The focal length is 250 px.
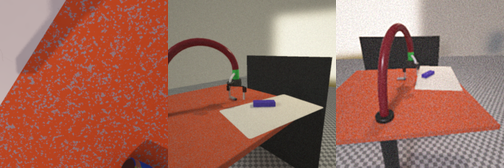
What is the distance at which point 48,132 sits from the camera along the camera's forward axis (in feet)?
0.54

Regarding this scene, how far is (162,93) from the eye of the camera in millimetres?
156

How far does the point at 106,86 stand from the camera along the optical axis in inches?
6.06

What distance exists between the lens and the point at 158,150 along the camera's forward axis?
0.563 ft

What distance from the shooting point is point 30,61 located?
14.7cm

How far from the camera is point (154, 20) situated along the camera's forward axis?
14.0cm

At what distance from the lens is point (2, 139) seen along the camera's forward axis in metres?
0.17

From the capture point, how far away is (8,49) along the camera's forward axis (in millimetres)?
144
